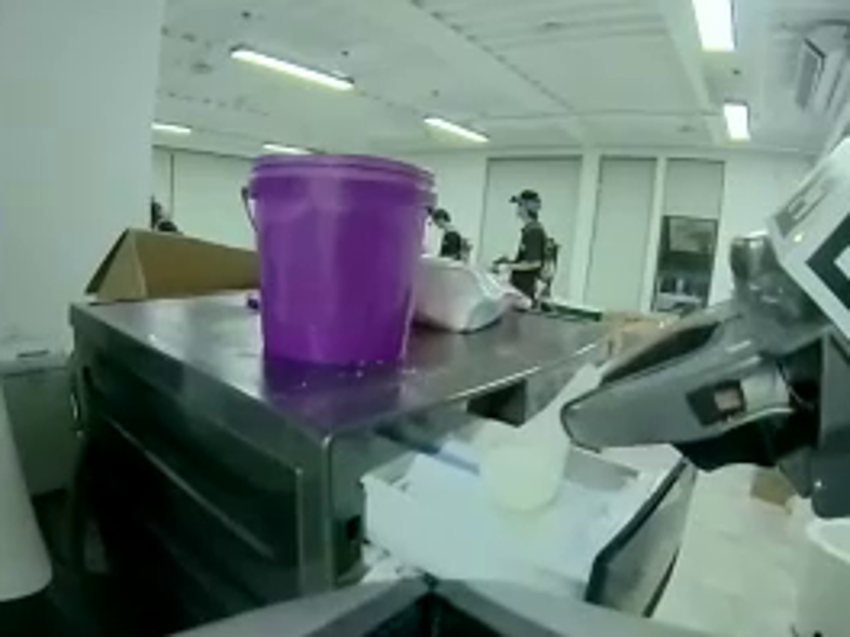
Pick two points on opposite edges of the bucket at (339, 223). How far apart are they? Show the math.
Actual size ≈ 12.8 cm
Edge pixels: (262, 258), (416, 258)
Size in the image = 416 − 262 = 154 px
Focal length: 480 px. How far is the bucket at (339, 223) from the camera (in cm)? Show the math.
Distance = focal length × actual size ÷ size in the image = 480 × 12.8 ÷ 154 = 39.9 cm
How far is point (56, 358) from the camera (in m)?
0.912
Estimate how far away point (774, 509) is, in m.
2.253
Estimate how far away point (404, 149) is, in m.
4.835
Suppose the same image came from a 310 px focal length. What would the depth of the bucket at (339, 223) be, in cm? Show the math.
Distance = focal length × actual size ÷ size in the image = 310 × 12.8 ÷ 154 = 25.8 cm
